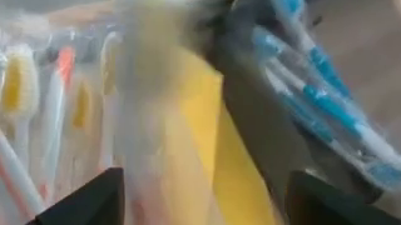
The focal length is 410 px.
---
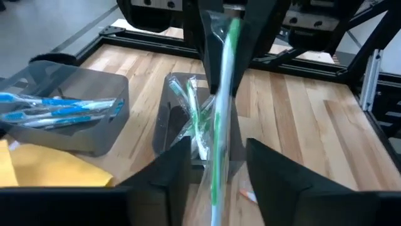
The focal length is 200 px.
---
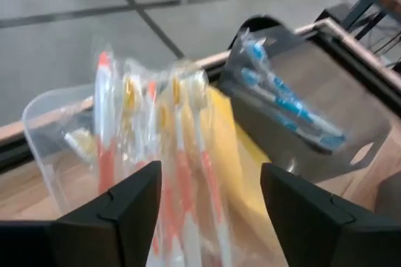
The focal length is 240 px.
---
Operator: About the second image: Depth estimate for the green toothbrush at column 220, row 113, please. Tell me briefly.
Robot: I'd say 121 mm.
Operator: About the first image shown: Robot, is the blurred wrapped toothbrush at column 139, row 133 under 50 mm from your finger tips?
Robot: no
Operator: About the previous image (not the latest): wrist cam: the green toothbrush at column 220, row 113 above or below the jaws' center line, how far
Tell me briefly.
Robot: It's 15 mm up.
